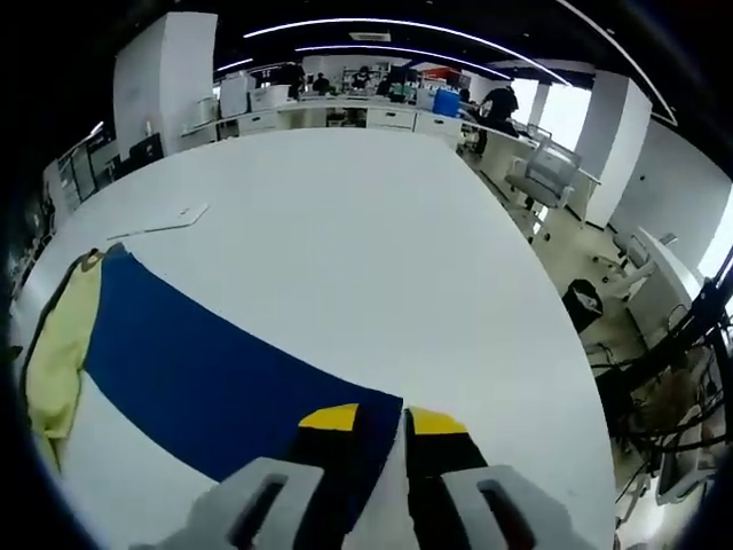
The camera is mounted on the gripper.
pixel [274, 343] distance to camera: 6 in
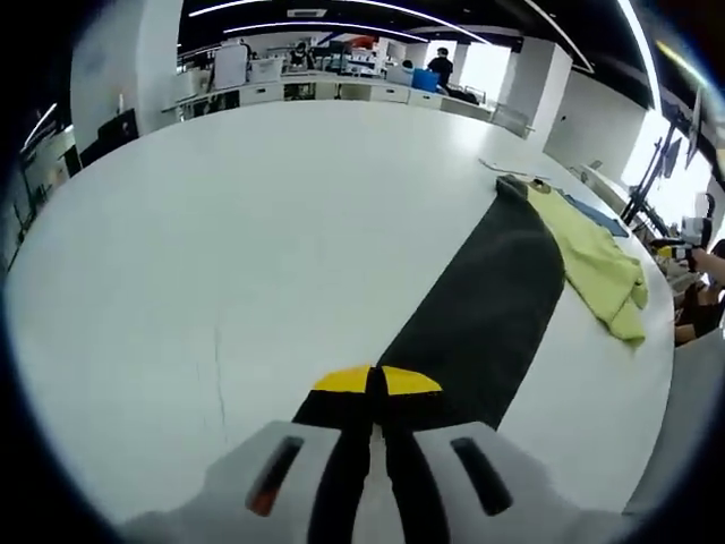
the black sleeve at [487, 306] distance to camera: 7 in
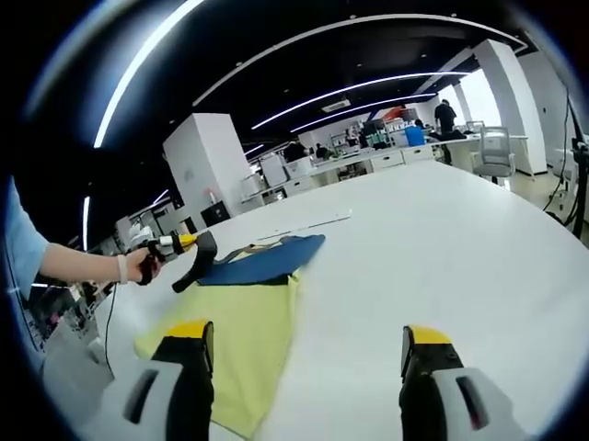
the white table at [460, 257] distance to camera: 8 in
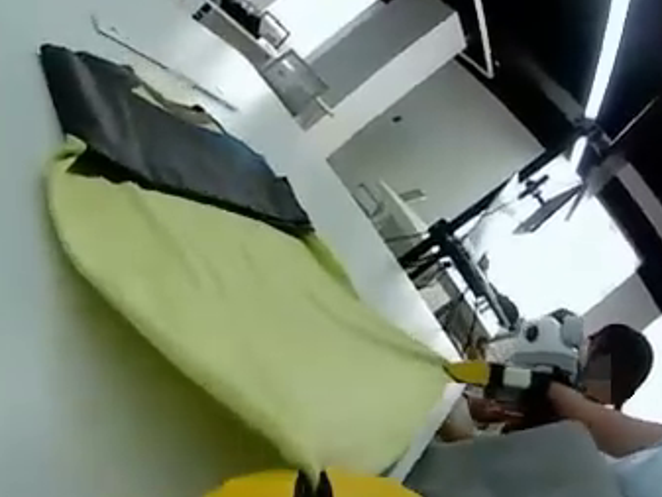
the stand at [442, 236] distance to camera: 46 in
